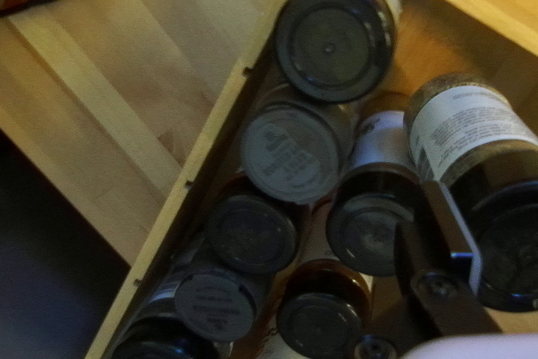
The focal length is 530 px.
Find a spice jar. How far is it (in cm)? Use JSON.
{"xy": [339, 13], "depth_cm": 18.8}
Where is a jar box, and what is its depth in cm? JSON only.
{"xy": [465, 30], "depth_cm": 28.3}
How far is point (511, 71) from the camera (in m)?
0.288
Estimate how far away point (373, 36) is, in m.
0.189
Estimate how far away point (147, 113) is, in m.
0.356
